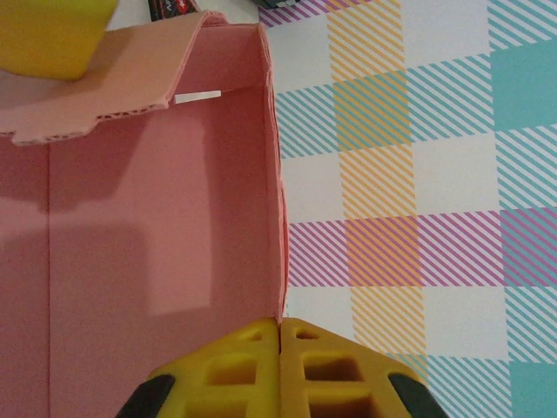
What's the depth of the point at x=462, y=168 in this frame? Reply in plain English.
I'd say 15.3 inches.

Let me know the depth of the point at x=452, y=244. Reply in plain English.
The depth is 15.7 inches.

what is distance of the point at x=518, y=80 to the camera
Reply in plain English.
14.2 inches.

how far is the point at x=540, y=337 from the point at x=462, y=168 in real life
Reply in plain English.
approx 8.1 inches

